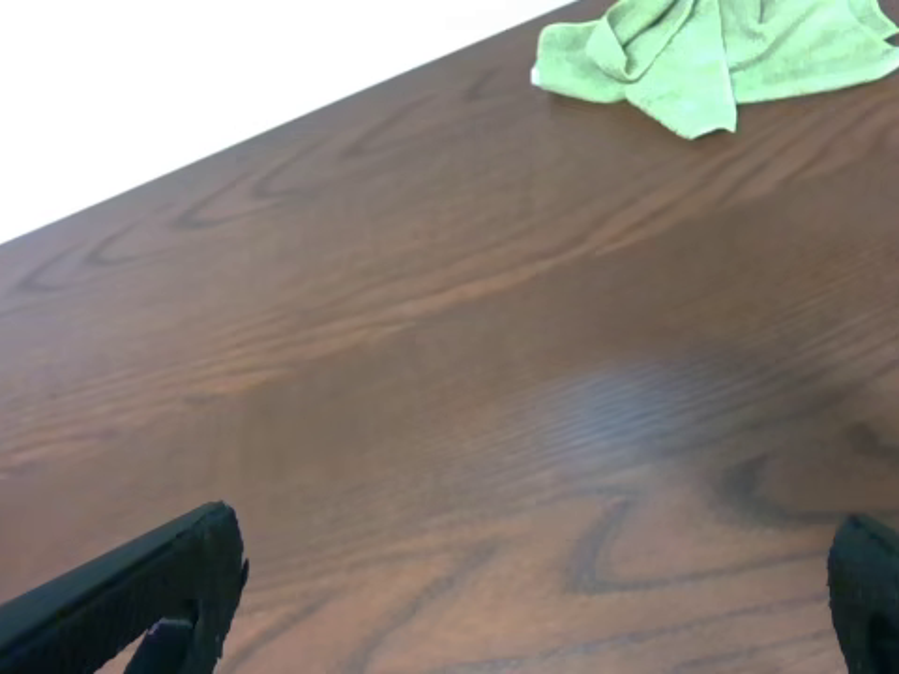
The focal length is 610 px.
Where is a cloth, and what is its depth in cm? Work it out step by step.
Pixel: (682, 57)
Edges: (534, 69), (896, 69)
Span in the image = 896 − 534 = 362 px
Real span ≈ 29.1 cm
Depth = focal length × real span / span in the image = 610 × 29.1 / 362 = 49.0 cm
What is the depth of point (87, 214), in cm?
69.9
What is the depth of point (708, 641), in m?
0.297
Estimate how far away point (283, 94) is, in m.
0.670
